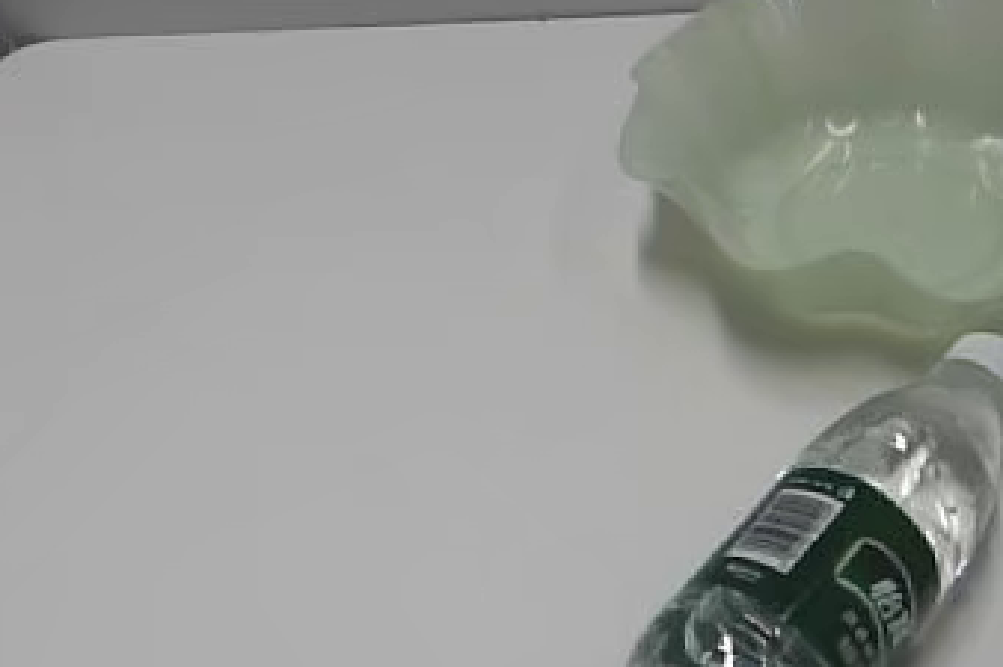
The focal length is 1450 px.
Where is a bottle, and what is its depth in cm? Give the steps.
Location: (767, 656)
Opposite edges: (761, 502), (928, 616)
Span in pixels = √((928 − 761)² + (616 − 502)²) = 202 px
Physical span ≈ 5.6 cm
Depth = focal length × physical span ÷ span in pixels = 1450 × 5.6 ÷ 202 = 40.2 cm
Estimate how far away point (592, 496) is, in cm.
48.7
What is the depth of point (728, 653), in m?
0.37
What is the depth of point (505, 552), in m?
0.47
